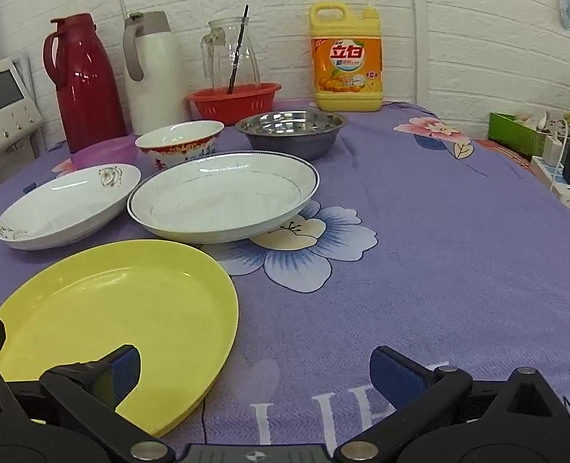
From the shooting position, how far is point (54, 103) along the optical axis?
746 mm

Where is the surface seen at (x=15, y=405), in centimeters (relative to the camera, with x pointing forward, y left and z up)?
(5.5, 5.8, -3.7)

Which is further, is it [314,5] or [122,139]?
[314,5]

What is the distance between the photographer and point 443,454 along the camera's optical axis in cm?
4.9

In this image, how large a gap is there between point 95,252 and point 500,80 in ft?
3.241

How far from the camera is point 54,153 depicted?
679 mm

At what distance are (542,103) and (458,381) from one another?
3.577 feet

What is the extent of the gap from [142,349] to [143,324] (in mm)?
22

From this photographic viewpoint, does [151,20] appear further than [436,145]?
Yes

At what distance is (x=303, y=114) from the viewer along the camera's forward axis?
18.96 inches

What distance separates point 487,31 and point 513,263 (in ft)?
2.604

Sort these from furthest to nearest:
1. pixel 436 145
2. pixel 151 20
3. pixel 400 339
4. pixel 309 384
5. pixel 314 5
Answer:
pixel 314 5 > pixel 151 20 > pixel 436 145 > pixel 400 339 > pixel 309 384

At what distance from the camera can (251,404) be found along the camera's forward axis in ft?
0.518

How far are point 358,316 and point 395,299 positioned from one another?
0.029m

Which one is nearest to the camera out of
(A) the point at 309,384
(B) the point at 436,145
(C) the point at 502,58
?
(A) the point at 309,384

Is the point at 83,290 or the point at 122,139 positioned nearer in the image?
the point at 83,290

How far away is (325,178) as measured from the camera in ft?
1.279

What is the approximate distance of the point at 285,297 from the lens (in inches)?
8.94

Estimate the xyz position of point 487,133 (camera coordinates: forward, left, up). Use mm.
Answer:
(845, -558, 275)

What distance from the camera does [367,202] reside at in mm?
336

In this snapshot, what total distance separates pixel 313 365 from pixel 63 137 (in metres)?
0.915

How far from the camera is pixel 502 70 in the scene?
2.480 ft

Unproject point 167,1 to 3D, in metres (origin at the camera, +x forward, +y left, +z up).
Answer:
(0.662, 0.253, 0.531)
